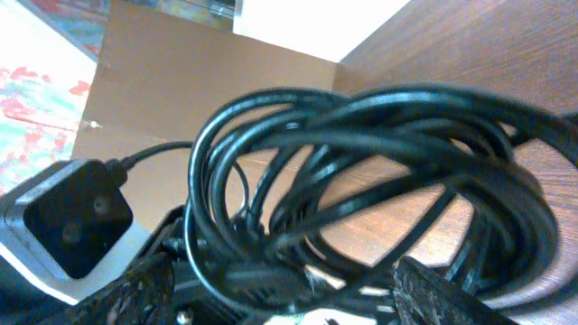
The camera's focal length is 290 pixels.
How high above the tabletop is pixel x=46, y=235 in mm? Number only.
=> 382
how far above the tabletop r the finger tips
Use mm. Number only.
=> 293
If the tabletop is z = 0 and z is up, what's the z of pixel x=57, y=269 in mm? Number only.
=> 378
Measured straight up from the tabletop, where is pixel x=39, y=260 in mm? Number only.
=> 385
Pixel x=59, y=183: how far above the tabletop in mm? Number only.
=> 385
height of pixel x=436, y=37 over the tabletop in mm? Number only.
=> 0
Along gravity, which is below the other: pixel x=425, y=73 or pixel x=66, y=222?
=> pixel x=425, y=73
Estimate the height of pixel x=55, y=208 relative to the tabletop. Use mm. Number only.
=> 383
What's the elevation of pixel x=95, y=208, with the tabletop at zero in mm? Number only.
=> 373
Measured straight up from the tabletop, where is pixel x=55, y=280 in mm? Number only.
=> 379
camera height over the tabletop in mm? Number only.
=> 321
